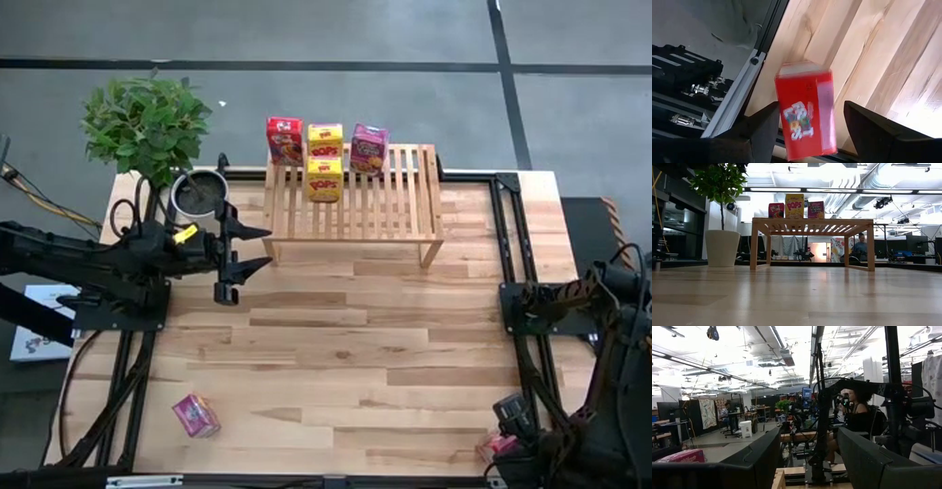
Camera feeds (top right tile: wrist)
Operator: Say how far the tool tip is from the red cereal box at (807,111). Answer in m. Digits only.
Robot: 0.006
